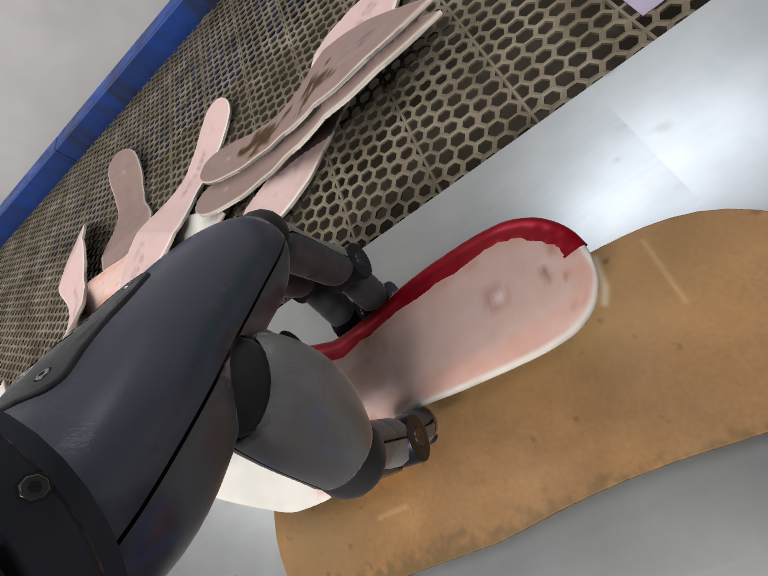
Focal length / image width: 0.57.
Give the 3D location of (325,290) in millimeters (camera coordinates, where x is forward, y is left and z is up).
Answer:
(192, 25, -1)

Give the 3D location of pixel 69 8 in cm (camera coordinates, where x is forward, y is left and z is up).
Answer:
(65.1, 45.8, 40.7)

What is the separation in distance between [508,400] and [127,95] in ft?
2.405

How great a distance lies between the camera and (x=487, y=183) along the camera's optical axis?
245 mm

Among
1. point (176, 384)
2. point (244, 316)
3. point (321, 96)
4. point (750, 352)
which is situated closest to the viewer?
point (176, 384)

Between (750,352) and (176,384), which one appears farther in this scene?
(750,352)

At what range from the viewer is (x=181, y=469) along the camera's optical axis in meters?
0.074

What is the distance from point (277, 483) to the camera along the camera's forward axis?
0.748 feet

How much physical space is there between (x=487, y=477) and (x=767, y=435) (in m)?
0.098

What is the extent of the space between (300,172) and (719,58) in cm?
26.0

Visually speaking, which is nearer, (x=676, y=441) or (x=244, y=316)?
(x=244, y=316)

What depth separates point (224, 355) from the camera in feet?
0.298

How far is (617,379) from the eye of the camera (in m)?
0.174

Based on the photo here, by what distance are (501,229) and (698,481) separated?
0.359 ft

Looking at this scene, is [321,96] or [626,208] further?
[321,96]

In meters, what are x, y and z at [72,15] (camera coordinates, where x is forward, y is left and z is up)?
(0.659, 0.459, 0.402)

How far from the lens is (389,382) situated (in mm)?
181

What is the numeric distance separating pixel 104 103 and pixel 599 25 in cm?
67.7

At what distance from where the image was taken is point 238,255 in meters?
0.112

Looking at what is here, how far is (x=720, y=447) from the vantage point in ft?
0.494

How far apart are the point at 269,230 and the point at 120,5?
2.498 feet

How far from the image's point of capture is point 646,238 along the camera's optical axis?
0.610 ft

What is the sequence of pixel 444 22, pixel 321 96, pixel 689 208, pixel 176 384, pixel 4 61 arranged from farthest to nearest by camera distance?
pixel 4 61, pixel 444 22, pixel 321 96, pixel 689 208, pixel 176 384
